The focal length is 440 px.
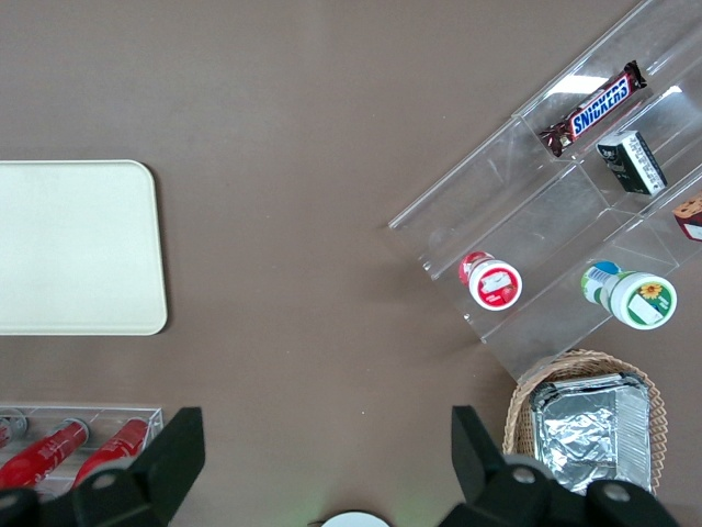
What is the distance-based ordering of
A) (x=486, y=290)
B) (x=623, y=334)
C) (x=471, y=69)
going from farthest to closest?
(x=623, y=334), (x=471, y=69), (x=486, y=290)

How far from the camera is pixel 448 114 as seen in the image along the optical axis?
581 mm

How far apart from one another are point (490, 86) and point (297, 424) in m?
0.566

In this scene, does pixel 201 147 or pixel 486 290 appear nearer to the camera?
pixel 486 290

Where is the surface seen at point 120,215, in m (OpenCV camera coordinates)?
(-0.338, -0.063, 0.623)

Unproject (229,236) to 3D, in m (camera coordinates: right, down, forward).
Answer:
(-0.184, -0.034, 0.626)

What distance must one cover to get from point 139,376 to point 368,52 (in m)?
0.582

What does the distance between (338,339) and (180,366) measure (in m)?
0.248

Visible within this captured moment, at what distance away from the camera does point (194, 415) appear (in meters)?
0.133

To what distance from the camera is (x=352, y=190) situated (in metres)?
0.606

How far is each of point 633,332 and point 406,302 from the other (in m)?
0.338

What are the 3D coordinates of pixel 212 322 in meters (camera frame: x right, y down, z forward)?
(-0.218, 0.093, 0.654)

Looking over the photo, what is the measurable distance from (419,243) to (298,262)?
0.574 ft

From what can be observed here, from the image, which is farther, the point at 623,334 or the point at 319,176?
the point at 623,334

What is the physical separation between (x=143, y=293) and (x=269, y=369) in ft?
0.712

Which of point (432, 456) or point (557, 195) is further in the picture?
point (432, 456)

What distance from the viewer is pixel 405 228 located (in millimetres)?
613

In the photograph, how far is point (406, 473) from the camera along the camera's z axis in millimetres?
695

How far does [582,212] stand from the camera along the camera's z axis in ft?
1.985

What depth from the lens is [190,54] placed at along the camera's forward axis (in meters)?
0.578

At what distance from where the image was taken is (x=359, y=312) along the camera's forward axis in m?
0.641

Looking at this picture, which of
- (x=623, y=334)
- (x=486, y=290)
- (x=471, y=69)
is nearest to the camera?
(x=486, y=290)

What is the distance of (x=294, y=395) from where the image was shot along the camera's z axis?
67.4 centimetres
